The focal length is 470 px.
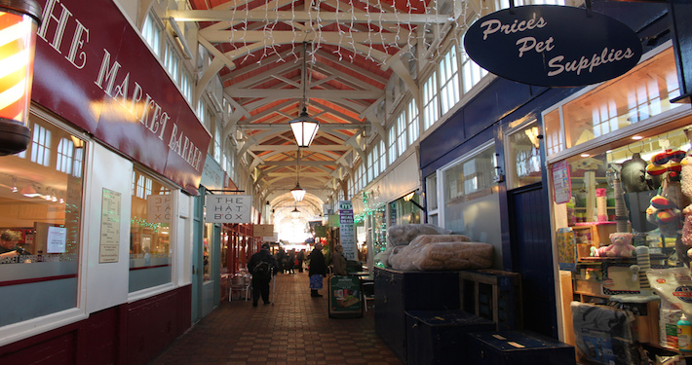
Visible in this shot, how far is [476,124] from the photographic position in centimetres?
682

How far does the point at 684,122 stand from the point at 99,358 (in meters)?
5.24

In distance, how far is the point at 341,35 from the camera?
29.3 ft

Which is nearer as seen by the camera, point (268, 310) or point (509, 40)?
point (509, 40)

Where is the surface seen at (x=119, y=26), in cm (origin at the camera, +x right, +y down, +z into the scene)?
(-198, -136, 407)

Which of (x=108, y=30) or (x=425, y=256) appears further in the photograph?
(x=425, y=256)

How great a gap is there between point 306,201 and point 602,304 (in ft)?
134

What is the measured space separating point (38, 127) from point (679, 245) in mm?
4836

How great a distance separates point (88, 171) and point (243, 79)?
9231 mm

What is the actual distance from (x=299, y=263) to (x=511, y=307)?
23.0m

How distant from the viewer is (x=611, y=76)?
3.02 meters

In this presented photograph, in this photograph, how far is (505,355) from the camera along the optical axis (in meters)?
3.77

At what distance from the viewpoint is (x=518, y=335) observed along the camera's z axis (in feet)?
14.4

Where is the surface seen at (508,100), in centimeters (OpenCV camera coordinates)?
(201, -102, 578)

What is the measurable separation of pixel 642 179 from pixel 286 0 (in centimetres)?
724

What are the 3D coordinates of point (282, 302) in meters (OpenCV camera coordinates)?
(-1.64, 3.07, 11.95)

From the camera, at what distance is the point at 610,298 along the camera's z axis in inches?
162

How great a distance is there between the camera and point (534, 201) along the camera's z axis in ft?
17.2

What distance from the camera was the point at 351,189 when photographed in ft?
72.5

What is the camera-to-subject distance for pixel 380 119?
14.4m

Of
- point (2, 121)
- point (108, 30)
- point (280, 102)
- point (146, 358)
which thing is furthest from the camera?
point (280, 102)

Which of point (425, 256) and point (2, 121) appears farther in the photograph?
point (425, 256)

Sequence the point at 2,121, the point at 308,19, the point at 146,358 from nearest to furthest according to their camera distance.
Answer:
the point at 2,121 < the point at 146,358 < the point at 308,19
